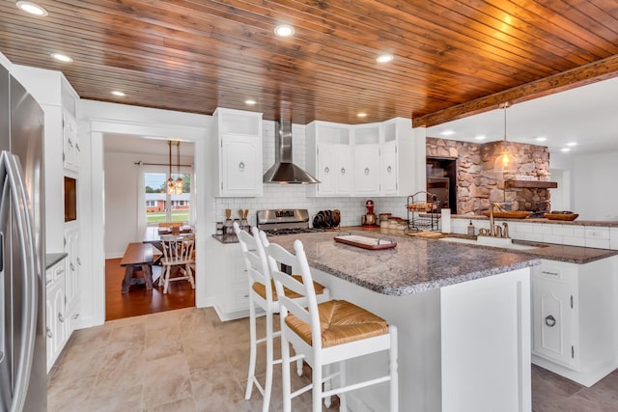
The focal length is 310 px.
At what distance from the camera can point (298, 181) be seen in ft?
12.7

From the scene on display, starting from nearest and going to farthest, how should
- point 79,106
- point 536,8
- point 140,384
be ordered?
point 536,8, point 140,384, point 79,106

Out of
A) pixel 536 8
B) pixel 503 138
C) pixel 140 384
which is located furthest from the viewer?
pixel 503 138

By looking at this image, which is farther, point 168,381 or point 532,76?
point 532,76

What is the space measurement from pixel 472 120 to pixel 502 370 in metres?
3.69

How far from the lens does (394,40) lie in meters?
2.14

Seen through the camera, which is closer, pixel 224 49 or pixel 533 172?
pixel 224 49

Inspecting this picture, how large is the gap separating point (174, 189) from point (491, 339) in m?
6.22

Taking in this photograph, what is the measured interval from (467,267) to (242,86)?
2.56 m

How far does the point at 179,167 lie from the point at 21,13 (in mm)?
6128

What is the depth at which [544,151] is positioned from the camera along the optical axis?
651 cm

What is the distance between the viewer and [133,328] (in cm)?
322

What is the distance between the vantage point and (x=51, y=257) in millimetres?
2396

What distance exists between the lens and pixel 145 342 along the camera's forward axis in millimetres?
2920

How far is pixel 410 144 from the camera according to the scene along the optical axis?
4242mm

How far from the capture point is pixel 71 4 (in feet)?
5.66

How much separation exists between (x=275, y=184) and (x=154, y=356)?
2.45 m

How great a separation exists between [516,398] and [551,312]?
113 centimetres

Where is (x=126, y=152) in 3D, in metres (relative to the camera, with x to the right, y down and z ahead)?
(-4.28, -1.25, 7.21)

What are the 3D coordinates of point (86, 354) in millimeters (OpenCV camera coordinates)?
(-1944, 1298, 2680)

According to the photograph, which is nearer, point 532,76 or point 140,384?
point 140,384

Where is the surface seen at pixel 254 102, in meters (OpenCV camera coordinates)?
(-0.62, -1.17, 3.47)

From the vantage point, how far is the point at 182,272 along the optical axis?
5.39m
